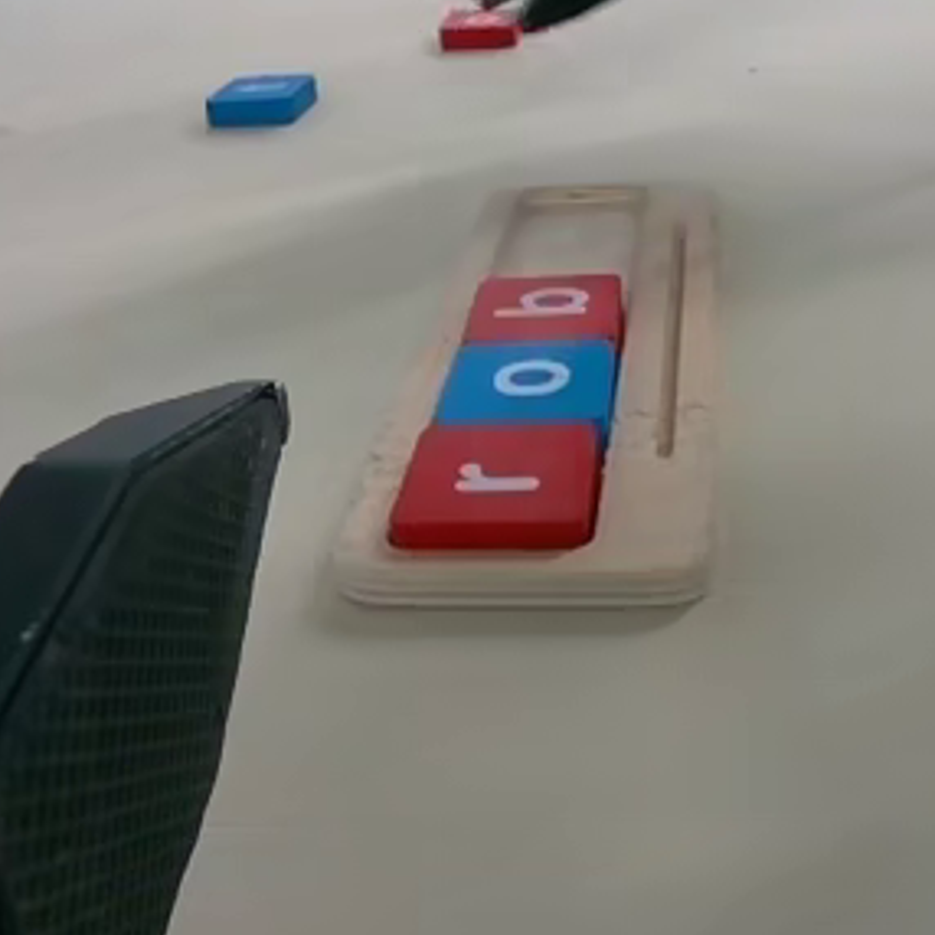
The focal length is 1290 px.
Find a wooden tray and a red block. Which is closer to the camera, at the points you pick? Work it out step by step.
Wooden tray: at (652, 233), depth ~ 30.0 cm
Red block: at (485, 485), depth ~ 20.5 cm
Compare the depths: 20.5 < 30.0
Answer: red block
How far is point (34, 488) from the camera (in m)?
0.07
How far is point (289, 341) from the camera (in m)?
0.28
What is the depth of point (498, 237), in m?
0.31
